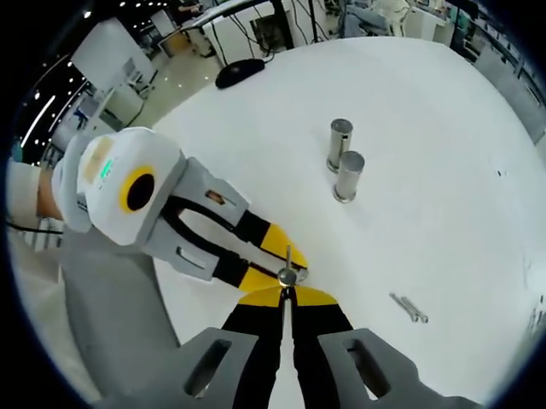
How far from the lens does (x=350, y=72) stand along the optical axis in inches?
9.77

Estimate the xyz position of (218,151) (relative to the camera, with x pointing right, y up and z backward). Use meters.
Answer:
(-0.092, 0.081, -0.243)

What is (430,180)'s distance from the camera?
166 millimetres

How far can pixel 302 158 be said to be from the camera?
209mm

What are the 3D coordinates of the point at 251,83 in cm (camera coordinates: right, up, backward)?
(-6.0, 23.7, -28.5)

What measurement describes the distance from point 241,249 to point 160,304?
213 mm

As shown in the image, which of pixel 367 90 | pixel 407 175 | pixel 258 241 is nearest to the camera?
pixel 258 241

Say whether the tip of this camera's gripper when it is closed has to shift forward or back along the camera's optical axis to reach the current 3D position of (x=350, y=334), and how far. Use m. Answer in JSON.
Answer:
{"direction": "back", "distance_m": 0.074}

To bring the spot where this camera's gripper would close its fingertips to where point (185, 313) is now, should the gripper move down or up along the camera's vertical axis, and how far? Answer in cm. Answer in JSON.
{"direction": "down", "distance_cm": 7.7}

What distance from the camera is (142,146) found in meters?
0.067

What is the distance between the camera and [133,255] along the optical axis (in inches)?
8.21

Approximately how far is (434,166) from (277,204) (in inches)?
8.29

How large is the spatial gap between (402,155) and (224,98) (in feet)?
1.028

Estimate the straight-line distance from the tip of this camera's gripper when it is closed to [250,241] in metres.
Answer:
0.046

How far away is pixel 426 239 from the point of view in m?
0.149

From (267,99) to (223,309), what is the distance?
0.308 m

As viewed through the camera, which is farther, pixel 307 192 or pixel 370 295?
pixel 307 192

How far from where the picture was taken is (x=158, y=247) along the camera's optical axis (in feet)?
0.353

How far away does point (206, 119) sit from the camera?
0.913 ft

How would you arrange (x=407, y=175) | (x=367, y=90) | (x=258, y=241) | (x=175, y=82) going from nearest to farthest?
1. (x=258, y=241)
2. (x=407, y=175)
3. (x=367, y=90)
4. (x=175, y=82)

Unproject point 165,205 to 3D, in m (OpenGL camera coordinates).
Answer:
(-0.087, 0.001, -0.115)

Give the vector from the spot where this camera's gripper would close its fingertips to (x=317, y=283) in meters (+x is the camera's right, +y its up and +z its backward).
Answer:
(0.031, -0.013, -0.038)

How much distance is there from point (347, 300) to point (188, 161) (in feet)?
0.613

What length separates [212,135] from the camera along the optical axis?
0.845ft

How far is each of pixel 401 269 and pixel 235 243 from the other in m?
0.182

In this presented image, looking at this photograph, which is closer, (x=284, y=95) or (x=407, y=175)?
(x=407, y=175)

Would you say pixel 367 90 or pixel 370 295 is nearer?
pixel 370 295
